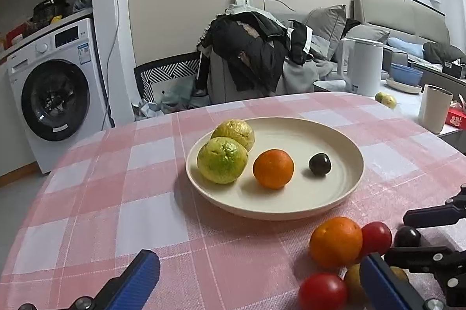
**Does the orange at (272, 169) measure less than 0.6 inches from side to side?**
no

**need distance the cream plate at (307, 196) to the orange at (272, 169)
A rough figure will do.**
It's about 2 inches.

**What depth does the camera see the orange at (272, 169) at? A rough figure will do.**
The depth is 9 inches.

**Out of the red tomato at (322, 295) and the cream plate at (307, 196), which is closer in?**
The red tomato is nearer the lens.

